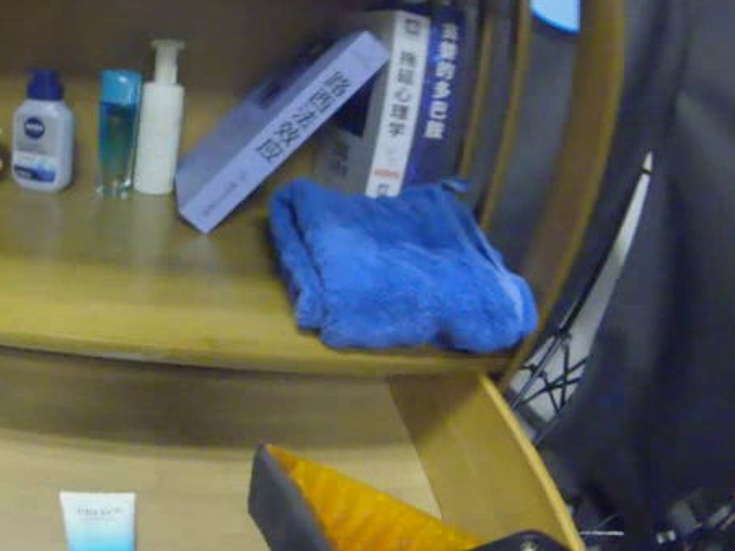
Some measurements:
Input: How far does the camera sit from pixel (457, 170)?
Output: That's 48.7 cm.
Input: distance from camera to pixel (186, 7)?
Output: 49.5 cm or so.
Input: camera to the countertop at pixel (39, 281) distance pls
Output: Its depth is about 30.4 cm.
